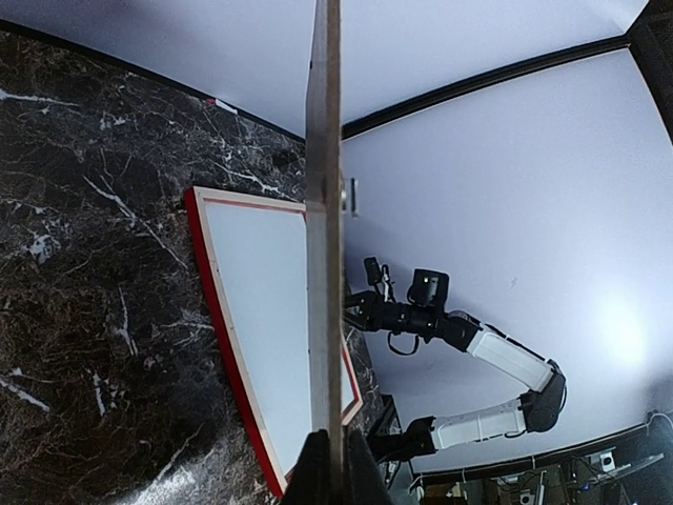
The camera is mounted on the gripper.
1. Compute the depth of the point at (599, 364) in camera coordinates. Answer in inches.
The camera sees the point at (599, 364) at a depth of 27.8 inches.
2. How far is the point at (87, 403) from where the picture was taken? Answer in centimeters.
From the viewpoint of this photo, the point at (87, 403) is 25.3 centimeters away.
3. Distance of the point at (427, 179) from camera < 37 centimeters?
no
